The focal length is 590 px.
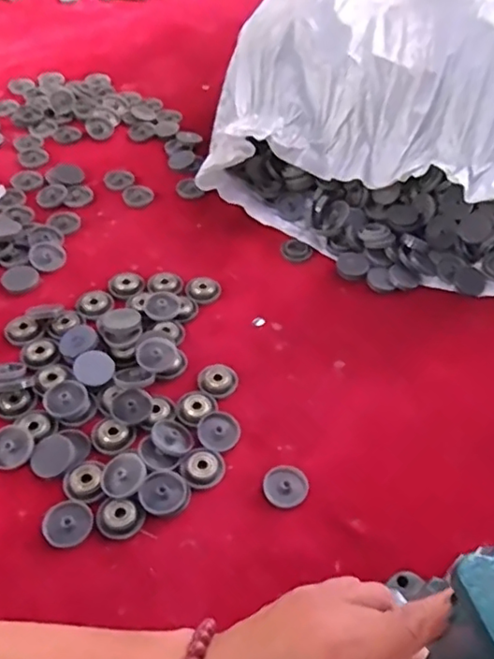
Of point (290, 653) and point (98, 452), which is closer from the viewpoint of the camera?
point (290, 653)

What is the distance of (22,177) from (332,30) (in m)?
0.39

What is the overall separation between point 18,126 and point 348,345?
0.55 m

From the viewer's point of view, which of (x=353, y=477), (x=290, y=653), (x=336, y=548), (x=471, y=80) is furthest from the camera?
(x=471, y=80)

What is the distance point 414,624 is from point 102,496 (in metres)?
0.25

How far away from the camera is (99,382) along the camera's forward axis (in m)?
0.50

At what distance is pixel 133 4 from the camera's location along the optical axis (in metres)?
1.13

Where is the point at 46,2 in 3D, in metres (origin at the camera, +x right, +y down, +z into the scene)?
(-0.354, -0.577, 1.101)

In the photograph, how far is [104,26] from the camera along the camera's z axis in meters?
1.05

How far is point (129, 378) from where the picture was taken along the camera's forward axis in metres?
0.50

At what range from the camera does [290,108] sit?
2.219 ft

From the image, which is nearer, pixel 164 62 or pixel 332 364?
pixel 332 364

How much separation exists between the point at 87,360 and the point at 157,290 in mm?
105

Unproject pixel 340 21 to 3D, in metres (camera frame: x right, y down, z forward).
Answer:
(0.105, -0.340, 0.668)

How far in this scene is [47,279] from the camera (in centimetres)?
59.5

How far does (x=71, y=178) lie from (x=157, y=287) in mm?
225

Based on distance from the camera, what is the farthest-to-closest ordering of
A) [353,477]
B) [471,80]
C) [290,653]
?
[471,80], [353,477], [290,653]

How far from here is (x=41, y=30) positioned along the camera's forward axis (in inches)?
39.99

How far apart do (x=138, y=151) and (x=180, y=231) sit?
0.17 meters

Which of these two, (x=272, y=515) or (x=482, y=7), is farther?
(x=482, y=7)

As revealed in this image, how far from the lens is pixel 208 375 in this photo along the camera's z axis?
0.51 meters

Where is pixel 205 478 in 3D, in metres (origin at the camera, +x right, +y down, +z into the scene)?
(-0.031, 0.116, 0.445)

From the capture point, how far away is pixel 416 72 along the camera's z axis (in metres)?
0.65
